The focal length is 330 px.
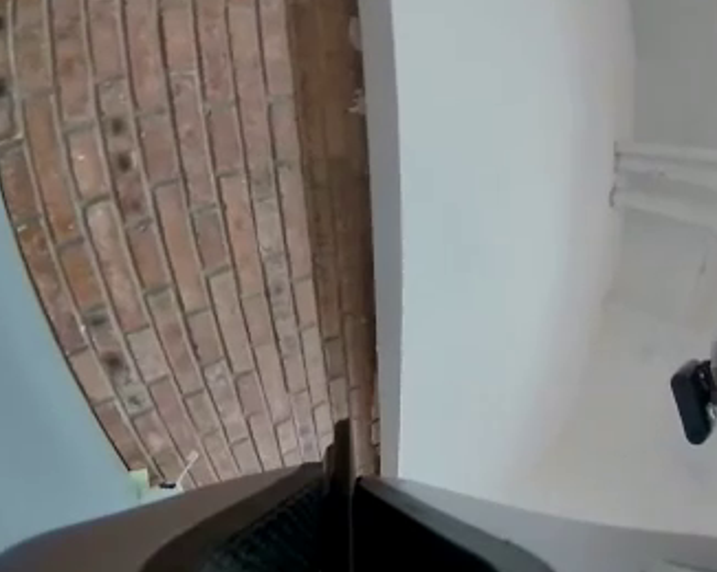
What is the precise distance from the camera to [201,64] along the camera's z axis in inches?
19.22

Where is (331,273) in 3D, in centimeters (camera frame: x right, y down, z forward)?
(-6.4, -2.9, 76.8)

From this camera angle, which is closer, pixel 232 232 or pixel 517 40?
pixel 232 232

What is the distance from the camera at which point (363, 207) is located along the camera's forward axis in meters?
0.77

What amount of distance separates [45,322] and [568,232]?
1.53m

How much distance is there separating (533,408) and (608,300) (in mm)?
855

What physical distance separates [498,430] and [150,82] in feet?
4.97

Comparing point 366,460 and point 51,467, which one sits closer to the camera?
point 51,467

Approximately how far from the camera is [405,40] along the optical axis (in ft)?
1.80

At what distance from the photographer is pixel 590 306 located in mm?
1555

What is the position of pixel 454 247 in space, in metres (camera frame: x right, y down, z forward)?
(0.223, -0.091, 0.765)

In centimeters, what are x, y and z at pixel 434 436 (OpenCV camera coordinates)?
(24.3, 47.0, 97.1)

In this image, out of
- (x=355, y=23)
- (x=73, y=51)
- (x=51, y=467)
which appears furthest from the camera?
(x=355, y=23)

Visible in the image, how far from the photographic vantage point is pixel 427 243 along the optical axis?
71.3 centimetres

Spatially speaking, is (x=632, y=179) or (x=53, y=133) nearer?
(x=53, y=133)

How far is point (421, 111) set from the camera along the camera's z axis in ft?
2.00

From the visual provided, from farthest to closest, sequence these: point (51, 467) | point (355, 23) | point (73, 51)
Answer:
1. point (355, 23)
2. point (73, 51)
3. point (51, 467)

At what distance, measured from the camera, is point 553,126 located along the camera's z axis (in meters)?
0.91

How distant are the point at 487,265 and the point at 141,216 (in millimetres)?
803

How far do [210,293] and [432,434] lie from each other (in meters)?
0.77

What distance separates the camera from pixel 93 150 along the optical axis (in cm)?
42.8

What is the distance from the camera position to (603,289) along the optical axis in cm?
163.4

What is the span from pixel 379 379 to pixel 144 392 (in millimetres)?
587
